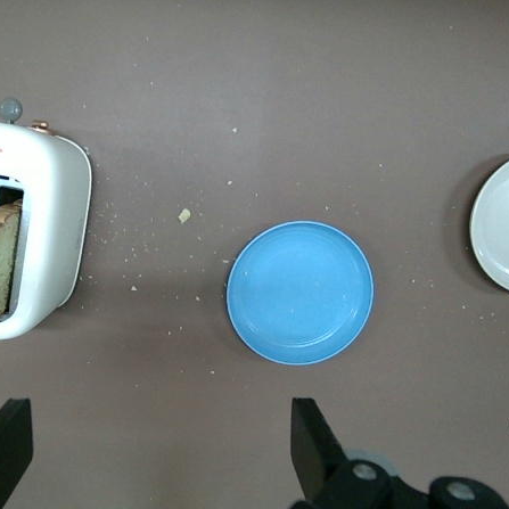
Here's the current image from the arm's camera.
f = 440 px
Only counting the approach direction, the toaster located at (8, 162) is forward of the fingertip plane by 27.4 cm.
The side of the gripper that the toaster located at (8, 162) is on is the left.
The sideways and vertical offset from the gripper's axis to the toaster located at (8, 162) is 16.7 cm to the left and 11.5 cm up.
